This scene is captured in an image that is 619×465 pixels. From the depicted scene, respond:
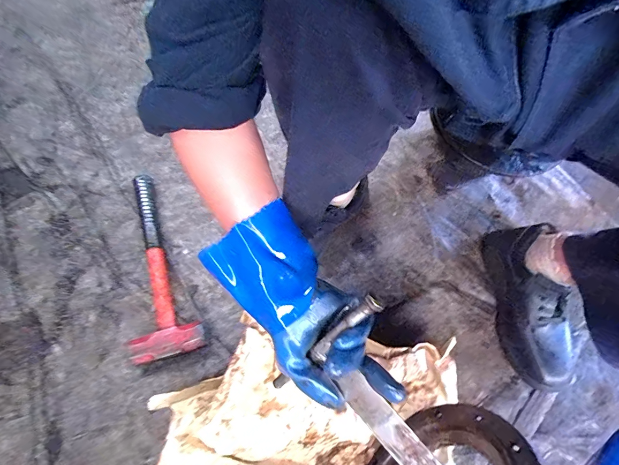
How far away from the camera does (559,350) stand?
513 millimetres

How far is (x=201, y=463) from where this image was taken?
0.417m

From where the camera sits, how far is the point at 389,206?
2.146 feet

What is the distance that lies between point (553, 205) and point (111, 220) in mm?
839

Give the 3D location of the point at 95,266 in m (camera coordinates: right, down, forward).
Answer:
(-0.361, 0.057, 0.578)

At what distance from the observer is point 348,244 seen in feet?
2.029

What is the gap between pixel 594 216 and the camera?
68.5 cm

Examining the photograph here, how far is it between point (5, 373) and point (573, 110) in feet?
2.459

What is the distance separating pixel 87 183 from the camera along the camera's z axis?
621mm

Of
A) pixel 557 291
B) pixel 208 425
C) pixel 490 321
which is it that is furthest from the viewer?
pixel 490 321

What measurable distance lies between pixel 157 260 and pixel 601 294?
61.3 cm

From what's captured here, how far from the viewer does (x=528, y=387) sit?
1.748 ft

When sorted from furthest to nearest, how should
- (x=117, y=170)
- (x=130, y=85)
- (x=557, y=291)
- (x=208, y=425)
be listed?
(x=130, y=85) → (x=117, y=170) → (x=557, y=291) → (x=208, y=425)

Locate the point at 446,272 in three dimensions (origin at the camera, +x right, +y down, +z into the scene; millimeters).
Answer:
(240, 70, 601)

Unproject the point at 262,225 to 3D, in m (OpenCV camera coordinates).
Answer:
(-0.045, -0.007, 0.325)

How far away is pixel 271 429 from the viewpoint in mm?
437

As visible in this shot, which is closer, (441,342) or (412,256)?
(441,342)

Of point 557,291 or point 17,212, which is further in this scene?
point 17,212

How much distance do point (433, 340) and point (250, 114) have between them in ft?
1.480

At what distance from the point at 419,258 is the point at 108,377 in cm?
53.5

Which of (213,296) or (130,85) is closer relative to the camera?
(213,296)

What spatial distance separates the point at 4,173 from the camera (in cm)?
62.3

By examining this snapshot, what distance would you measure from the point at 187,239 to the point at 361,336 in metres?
0.395
